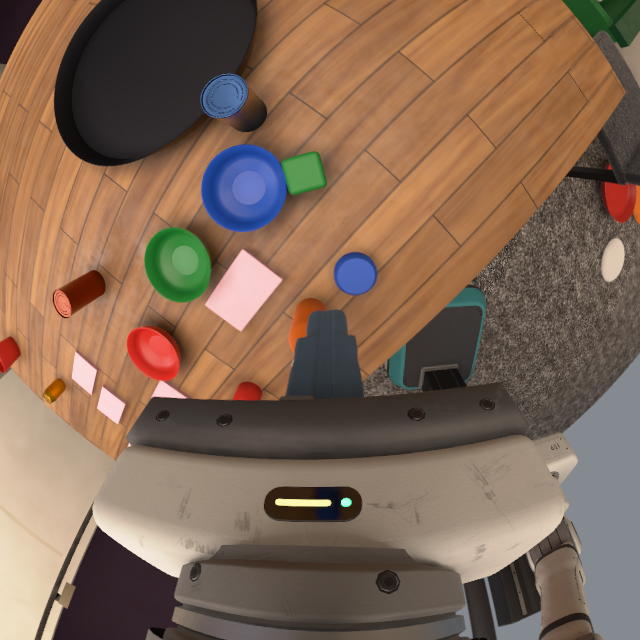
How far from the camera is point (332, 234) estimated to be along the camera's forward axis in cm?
46.9

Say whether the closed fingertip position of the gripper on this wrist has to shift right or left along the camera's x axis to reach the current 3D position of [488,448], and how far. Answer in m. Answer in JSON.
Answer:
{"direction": "right", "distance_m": 0.034}

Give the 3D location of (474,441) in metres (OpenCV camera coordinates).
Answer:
(0.037, 0.029, 0.058)

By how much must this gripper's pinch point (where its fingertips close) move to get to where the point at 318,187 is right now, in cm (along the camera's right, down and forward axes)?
(-0.7, -19.5, 22.1)

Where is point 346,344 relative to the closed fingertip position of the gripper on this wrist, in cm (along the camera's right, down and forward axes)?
(0.7, 0.7, -4.0)

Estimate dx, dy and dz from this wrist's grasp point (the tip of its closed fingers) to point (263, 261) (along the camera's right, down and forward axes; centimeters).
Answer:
(-10.5, -10.7, 33.1)

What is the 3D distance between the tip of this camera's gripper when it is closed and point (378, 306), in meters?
0.378

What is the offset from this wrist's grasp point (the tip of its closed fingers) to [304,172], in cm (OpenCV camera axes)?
(-2.7, -21.4, 20.8)

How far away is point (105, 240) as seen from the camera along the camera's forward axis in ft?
1.556

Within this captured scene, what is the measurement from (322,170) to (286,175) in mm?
52

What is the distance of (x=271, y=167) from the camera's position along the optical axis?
405 millimetres

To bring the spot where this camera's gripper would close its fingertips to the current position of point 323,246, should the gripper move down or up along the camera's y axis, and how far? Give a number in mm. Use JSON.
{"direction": "up", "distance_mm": 129}

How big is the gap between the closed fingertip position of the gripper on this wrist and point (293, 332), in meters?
0.269

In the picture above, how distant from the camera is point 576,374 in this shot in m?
1.559

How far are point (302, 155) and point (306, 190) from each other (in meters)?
0.053

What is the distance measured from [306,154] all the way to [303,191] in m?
0.056

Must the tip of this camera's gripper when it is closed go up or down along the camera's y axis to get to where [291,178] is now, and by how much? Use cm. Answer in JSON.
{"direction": "up", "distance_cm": 20.7}

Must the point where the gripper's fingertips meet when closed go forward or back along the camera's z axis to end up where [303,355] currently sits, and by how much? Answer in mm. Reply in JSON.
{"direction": "back", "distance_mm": 44}

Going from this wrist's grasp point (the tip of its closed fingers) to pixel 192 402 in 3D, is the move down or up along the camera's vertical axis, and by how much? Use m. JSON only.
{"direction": "down", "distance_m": 0.021}

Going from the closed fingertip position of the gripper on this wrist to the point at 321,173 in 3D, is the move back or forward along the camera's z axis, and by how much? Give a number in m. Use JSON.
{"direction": "forward", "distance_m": 0.209}
